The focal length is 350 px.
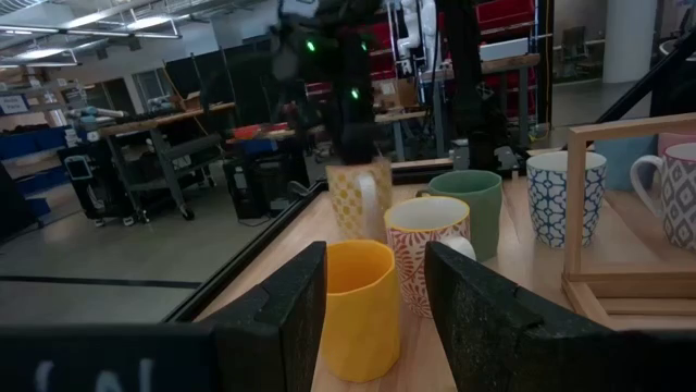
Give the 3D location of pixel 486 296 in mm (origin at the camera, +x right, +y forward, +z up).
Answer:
(27, 70, -20)

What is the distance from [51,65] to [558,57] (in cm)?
750.8

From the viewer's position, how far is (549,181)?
0.41 meters

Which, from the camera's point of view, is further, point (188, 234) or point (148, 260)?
point (188, 234)

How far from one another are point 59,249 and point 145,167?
1286 millimetres

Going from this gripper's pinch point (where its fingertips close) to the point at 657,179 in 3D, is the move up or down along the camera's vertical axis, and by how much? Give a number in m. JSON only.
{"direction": "up", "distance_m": 0.044}

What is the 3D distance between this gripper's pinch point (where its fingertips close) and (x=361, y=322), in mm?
186

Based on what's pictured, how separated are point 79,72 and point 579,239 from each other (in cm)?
708.8

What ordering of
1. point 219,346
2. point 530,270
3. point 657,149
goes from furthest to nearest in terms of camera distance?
point 657,149 → point 530,270 → point 219,346

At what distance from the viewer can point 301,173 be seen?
359.6cm

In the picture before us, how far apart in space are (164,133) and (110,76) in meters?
2.33

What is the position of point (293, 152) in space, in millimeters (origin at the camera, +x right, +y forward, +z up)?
(-573, 3520, 462)

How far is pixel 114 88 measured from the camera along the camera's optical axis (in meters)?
5.47

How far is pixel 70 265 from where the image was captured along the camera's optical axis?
11.300 ft

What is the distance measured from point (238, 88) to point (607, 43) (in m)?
4.87

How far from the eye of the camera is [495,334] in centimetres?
6.7

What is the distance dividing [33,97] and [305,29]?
6.28 metres

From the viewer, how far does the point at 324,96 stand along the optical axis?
44.8 centimetres

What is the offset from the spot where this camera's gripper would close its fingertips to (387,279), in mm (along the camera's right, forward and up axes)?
(20, 171, -45)

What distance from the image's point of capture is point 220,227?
12.212ft

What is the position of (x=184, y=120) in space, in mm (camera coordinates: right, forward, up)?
(-2018, 4255, 958)

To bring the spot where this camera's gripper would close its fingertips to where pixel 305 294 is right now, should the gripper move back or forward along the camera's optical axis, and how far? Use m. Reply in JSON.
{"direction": "back", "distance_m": 0.037}

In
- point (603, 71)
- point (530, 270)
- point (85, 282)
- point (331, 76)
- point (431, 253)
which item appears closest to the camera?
point (431, 253)

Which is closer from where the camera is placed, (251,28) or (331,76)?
(331,76)

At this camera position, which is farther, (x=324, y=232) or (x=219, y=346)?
(x=324, y=232)

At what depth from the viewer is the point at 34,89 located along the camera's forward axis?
15.733 feet

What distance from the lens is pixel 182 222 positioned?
4049 mm
